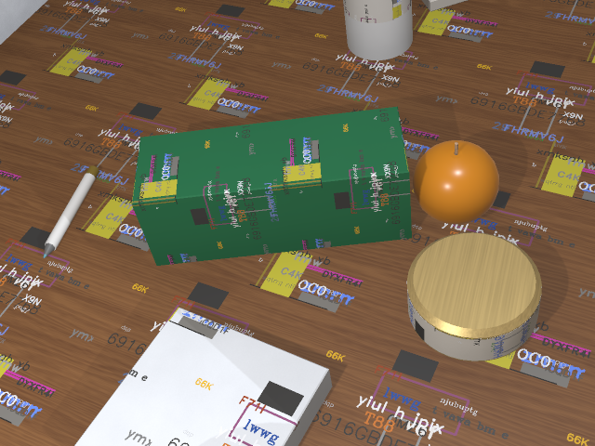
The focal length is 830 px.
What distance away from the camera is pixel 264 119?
0.714 meters

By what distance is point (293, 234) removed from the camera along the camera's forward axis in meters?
0.598

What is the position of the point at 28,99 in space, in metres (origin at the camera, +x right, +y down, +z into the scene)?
(-0.250, -0.115, 0.774)

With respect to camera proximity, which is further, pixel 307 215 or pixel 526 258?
pixel 307 215

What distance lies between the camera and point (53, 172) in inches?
27.69

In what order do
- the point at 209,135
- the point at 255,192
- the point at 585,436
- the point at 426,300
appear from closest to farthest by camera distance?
the point at 585,436 < the point at 426,300 < the point at 255,192 < the point at 209,135

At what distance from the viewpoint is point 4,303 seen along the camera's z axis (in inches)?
24.22

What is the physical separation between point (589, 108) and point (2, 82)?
1.757ft

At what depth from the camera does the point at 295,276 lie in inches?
23.51

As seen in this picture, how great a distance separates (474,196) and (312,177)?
11.3 centimetres

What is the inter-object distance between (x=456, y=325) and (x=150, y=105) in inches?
14.52

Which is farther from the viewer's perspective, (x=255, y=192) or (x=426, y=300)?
(x=255, y=192)

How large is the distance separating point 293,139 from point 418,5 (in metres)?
0.280

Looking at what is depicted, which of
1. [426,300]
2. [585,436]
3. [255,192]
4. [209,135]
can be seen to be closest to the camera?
[585,436]

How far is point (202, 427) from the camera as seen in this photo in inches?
19.72

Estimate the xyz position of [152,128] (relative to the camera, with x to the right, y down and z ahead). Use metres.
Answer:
(-0.127, -0.082, 0.725)

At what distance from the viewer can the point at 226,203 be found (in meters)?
0.571

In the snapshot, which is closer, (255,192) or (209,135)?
(255,192)

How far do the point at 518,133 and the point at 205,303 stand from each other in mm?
283

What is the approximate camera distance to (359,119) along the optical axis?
594mm

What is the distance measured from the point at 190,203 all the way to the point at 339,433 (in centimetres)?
18.4

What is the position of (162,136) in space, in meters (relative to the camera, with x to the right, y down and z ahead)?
(-0.099, -0.064, 0.609)

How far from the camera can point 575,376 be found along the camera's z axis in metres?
0.517
